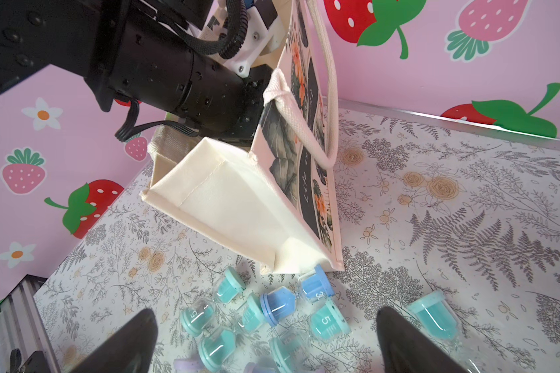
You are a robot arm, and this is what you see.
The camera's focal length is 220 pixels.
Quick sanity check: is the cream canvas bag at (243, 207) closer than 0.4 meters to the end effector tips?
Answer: yes
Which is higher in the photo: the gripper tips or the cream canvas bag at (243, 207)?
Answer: the cream canvas bag at (243, 207)
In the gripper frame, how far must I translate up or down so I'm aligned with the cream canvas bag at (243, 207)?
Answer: down: 0.032 meters
